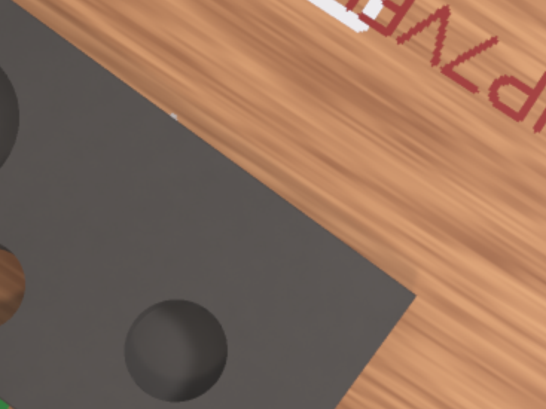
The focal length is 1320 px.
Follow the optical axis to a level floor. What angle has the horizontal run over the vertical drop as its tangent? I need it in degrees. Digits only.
11
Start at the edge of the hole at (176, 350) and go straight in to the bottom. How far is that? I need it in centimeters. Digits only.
0.9
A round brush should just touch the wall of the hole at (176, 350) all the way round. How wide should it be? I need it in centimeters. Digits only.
2.5
